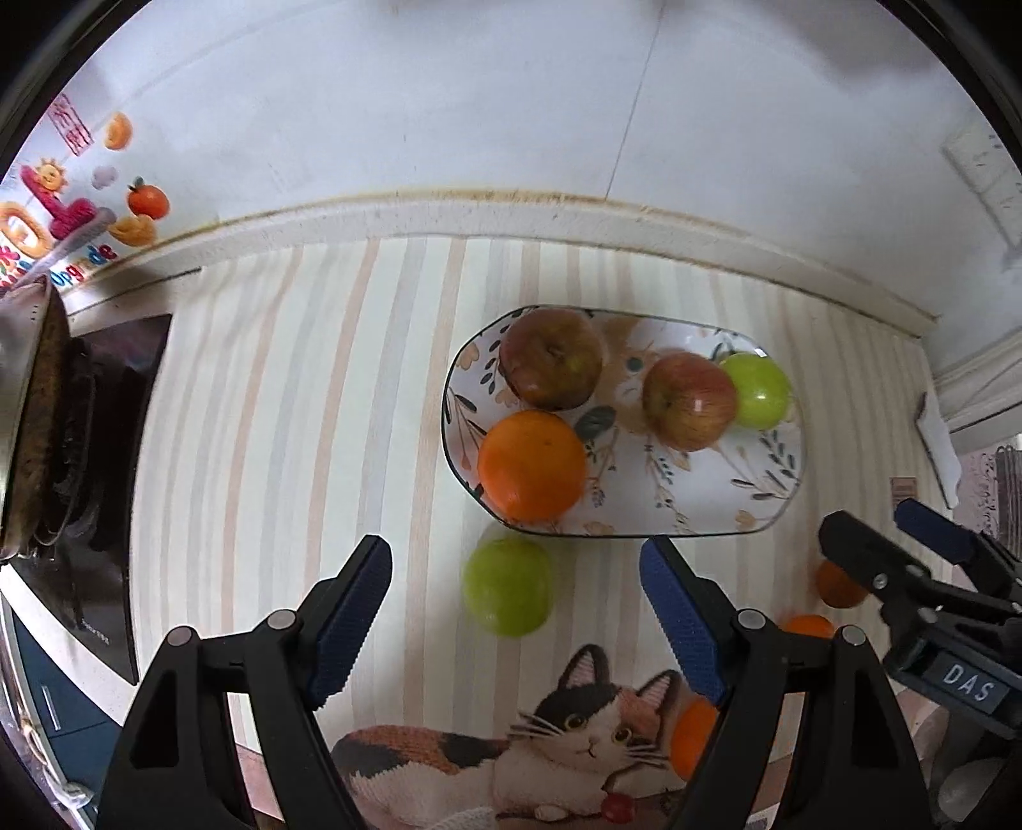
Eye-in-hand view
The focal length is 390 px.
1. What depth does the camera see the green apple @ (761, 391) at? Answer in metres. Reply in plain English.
The green apple @ (761, 391) sits 0.235 metres from the camera.
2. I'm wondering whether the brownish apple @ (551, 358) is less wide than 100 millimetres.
Yes.
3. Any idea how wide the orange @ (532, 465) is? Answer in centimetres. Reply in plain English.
The estimated width of the orange @ (532, 465) is 6.2 centimetres.
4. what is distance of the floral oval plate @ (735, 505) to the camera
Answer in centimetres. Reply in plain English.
The floral oval plate @ (735, 505) appears at a camera distance of 25.5 centimetres.
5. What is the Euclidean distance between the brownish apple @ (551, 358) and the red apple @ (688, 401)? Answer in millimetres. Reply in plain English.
The vector from the brownish apple @ (551, 358) to the red apple @ (688, 401) has a length of 87 millimetres.
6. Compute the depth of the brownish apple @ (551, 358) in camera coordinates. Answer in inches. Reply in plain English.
The z-distance from the camera to the brownish apple @ (551, 358) is 8.7 inches.
